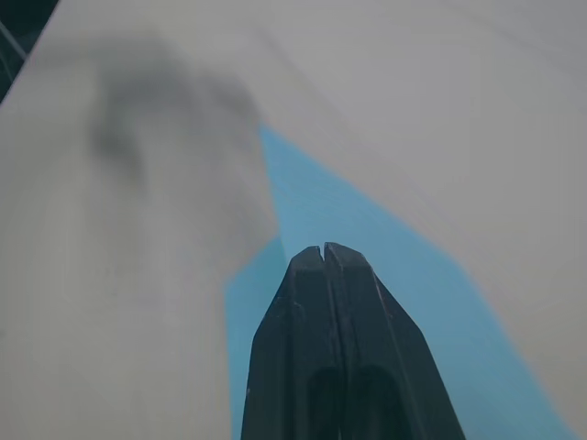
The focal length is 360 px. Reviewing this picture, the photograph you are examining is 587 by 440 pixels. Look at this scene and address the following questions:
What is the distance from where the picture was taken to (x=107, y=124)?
20.0 cm

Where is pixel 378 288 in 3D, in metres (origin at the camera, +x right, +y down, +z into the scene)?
(0.017, 0.014, 0.071)

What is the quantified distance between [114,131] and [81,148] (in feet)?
0.062

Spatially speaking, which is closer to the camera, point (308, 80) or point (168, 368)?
point (168, 368)

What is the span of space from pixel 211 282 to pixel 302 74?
0.520ft

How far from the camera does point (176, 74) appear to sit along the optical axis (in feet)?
0.758

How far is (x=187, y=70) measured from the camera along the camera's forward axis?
0.234 m

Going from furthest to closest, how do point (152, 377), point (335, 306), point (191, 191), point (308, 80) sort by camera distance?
1. point (308, 80)
2. point (191, 191)
3. point (152, 377)
4. point (335, 306)

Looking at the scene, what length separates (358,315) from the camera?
6.4cm

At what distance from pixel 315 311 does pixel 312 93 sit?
0.182 m

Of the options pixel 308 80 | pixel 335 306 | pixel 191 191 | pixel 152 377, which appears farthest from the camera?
pixel 308 80

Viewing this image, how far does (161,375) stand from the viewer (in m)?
0.116

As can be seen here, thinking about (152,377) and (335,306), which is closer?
(335,306)

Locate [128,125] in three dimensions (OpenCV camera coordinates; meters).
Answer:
(-0.092, -0.052, 0.199)

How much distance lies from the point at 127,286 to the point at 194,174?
6.2 centimetres

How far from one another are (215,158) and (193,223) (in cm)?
4.2

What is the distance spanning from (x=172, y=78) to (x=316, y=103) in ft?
0.309

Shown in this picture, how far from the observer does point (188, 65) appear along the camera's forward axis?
0.780ft

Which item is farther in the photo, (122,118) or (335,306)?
(122,118)

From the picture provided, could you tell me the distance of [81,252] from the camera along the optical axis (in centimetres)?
14.8

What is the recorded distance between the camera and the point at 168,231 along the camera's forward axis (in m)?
0.153

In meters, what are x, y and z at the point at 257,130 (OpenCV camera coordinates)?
(-0.020, -0.047, 0.195)

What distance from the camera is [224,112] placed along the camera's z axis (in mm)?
206
